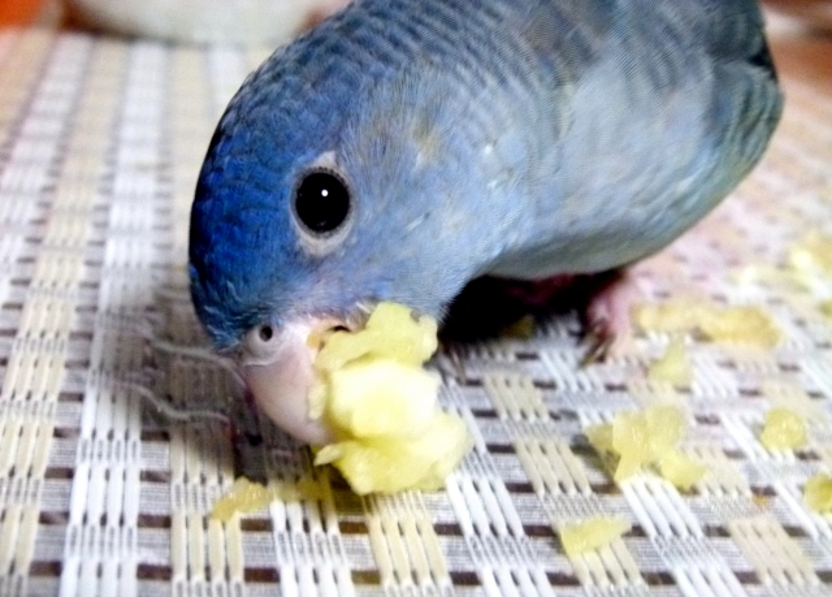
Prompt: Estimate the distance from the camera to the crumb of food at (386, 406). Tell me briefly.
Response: That's 6.6 inches.

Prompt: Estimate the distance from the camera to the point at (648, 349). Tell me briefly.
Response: That's 8.5 inches.

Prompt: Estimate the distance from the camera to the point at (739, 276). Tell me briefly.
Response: That's 9.5 inches.

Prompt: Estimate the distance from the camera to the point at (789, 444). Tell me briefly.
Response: That's 7.6 inches.

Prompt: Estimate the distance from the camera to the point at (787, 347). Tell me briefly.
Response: That's 8.6 inches.

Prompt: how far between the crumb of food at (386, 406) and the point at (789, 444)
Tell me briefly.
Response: 2.0 inches or so.

